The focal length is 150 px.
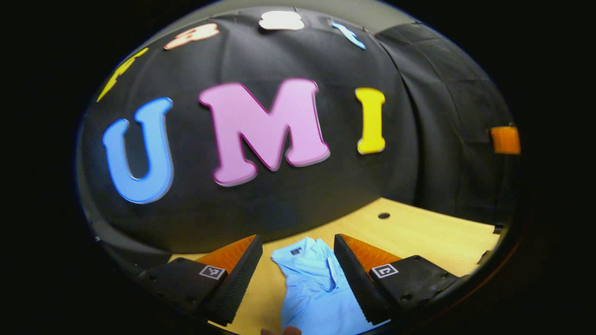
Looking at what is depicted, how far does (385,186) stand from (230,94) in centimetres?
76.0

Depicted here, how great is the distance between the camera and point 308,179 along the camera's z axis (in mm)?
455

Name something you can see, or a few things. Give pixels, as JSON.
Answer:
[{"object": "shirt", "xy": [316, 288]}]

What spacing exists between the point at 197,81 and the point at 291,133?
1.092 ft

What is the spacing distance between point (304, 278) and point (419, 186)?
2.774 ft

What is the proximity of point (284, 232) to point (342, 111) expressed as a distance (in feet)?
1.677

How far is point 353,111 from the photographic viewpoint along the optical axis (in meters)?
0.461

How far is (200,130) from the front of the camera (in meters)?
0.305

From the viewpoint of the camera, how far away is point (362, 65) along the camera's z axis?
441 millimetres

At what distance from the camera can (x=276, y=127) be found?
0.374 metres

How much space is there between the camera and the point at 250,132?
0.353m

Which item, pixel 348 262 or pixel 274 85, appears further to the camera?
pixel 274 85

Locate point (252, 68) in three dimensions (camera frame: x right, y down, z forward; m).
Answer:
(-0.130, -0.333, 0.322)

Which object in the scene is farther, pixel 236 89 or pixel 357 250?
pixel 236 89

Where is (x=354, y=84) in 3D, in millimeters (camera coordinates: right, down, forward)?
(215, -359, 443)

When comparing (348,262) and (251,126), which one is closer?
(348,262)

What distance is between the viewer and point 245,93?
1.075 feet

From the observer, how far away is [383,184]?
0.623m
